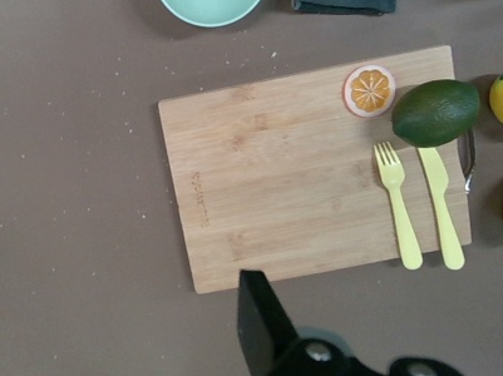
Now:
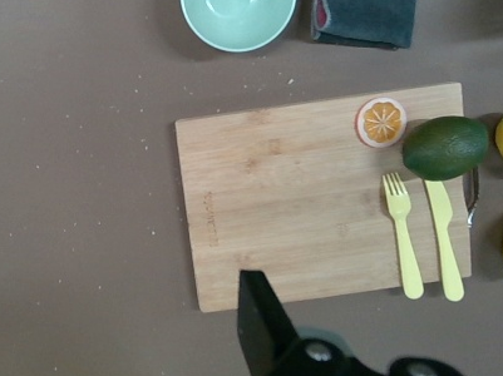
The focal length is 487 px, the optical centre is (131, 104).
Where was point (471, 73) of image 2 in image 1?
[460, 34]
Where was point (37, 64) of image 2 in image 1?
[14, 53]
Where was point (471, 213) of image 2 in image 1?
[468, 179]
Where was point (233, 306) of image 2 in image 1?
[229, 287]
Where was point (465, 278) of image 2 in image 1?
[466, 246]
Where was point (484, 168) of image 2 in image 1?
[480, 132]
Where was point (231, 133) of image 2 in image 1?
[215, 111]
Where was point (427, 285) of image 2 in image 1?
[426, 255]
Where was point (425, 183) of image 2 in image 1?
[419, 151]
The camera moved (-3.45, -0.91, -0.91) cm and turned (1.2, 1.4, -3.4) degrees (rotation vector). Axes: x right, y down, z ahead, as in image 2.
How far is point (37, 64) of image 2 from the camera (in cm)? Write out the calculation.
In image 1: (14, 53)
Lens distortion: small
With the camera's turn undone = (14, 53) rotated by (-1.2, -1.4, 3.4) degrees = (5, 56)
Shift in x = 5 - 37 = -32 px
Pixels from centre = 5 - 131 = -126 px
Depth = (focal length × move right - pixels from centre × move ahead) / shift = (487 × (-3.45) - (-126) × (-0.91)) / (-32) = (-1680.15 - 114.66) / (-32) = -1794.81 / (-32) = 56.1 cm
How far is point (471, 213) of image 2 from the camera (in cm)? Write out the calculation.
In image 1: (468, 179)
Lens distortion: small
With the camera's turn undone = (468, 179) rotated by (-1.2, -1.4, 3.4) degrees = (447, 207)
Shift in x = 447 - 471 = -24 px
Pixels from centre = 447 - 131 = 316 px
Depth = (focal length × move right - pixels from centre × move ahead) / shift = (487 × (-3.45) - 316 × (-0.91)) / (-24) = (-1680.15 - (-287.56)) / (-24) = -1392.59 / (-24) = 58.0 cm
